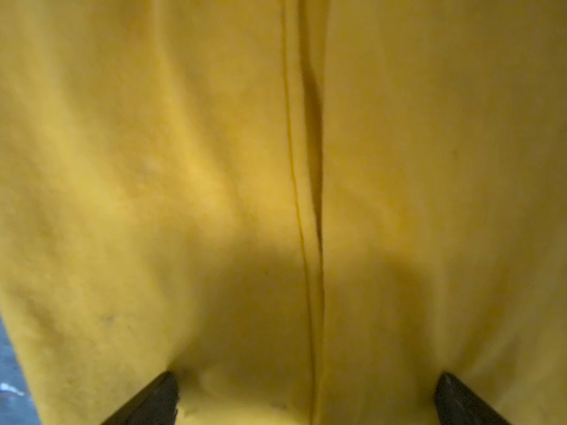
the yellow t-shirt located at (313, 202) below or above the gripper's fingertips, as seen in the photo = above
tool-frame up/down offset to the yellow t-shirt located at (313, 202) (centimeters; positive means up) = 6.1
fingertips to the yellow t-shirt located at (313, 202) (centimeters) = 6.2
